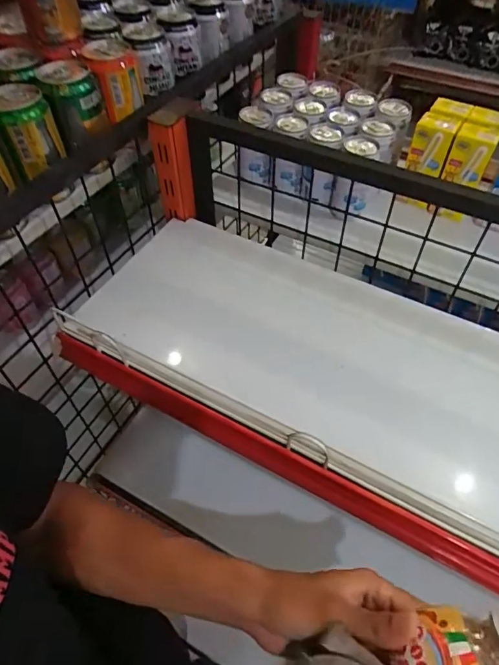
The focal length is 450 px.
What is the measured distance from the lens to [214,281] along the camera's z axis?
0.568m

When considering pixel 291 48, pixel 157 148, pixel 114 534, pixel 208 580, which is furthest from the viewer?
pixel 291 48

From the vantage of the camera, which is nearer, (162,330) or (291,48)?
(162,330)

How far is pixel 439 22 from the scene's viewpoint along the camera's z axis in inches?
54.48

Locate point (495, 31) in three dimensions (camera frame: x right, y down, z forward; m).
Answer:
(0.742, -0.910, 1.352)

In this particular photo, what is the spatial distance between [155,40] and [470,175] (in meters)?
0.443

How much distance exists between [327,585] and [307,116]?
58.0cm

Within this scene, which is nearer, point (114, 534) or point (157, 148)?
point (114, 534)

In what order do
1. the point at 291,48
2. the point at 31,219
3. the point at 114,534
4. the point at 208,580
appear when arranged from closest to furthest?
the point at 208,580 < the point at 114,534 < the point at 31,219 < the point at 291,48

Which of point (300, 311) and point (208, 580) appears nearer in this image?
point (208, 580)

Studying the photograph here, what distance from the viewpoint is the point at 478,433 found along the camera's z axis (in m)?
0.440

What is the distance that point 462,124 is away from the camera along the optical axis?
597 millimetres

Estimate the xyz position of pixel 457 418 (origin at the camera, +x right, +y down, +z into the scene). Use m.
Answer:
(0.209, 0.086, 0.450)

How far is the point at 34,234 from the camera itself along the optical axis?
53.4 centimetres

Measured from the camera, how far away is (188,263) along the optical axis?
0.583 metres

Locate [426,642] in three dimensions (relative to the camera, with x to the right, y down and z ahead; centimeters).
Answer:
(10.6, 18.6, 26.9)

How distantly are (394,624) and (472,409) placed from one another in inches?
9.71

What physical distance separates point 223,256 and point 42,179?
0.750 ft

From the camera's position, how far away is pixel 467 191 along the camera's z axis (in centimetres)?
45.1

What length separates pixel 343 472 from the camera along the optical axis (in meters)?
0.416

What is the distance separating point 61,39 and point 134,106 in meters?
0.103

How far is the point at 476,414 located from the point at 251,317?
0.866ft

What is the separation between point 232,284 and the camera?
0.567m
